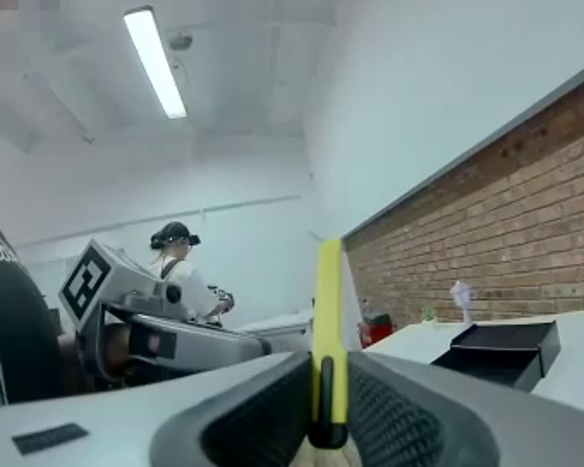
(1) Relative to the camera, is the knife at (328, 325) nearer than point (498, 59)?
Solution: yes
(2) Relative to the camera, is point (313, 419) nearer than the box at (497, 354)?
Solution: yes
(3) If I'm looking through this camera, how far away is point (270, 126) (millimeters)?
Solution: 3089 millimeters
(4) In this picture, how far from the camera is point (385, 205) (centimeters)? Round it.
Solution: 157 centimeters
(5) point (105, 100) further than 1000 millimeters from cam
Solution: yes
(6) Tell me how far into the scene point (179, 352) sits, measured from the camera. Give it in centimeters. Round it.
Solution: 18 centimeters
